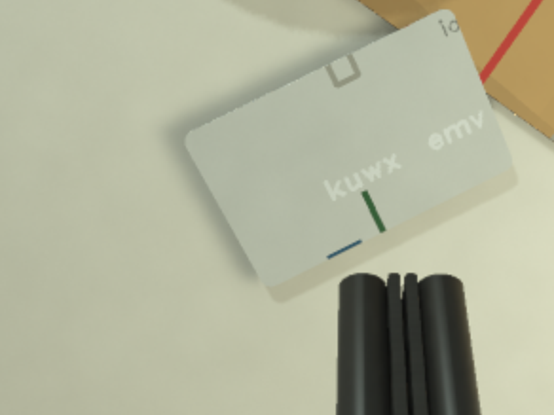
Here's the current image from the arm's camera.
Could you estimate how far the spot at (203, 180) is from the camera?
0.188m.
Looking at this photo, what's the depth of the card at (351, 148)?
0.183m.
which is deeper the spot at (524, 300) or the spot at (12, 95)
The spot at (524, 300).
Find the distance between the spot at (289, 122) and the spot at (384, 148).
0.029m.
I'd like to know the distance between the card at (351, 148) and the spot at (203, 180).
0.045m.
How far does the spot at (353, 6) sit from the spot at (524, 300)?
0.112m.
